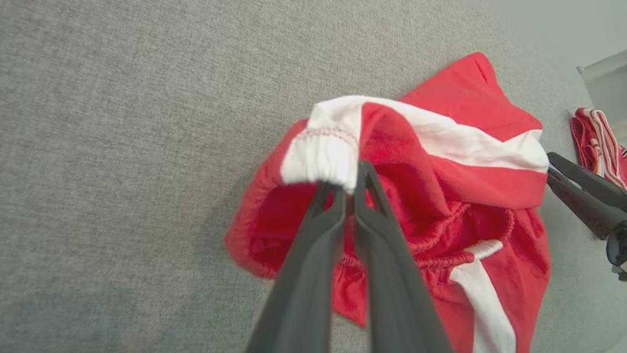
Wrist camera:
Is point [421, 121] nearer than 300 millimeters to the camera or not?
yes
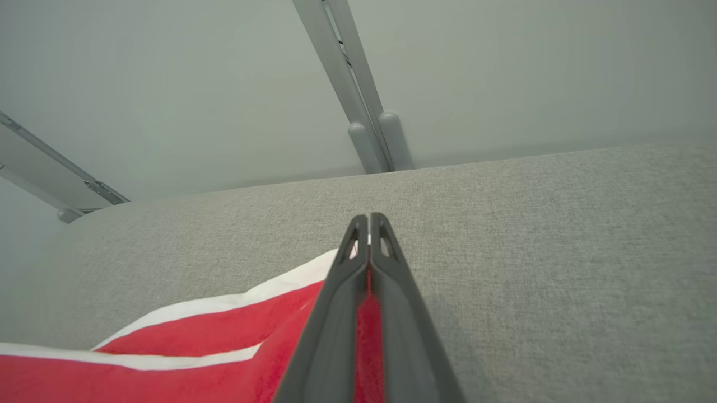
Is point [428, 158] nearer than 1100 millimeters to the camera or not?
yes
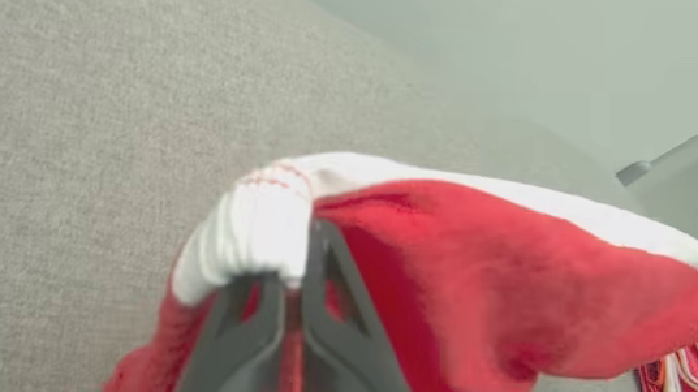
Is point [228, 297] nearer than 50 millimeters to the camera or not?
no
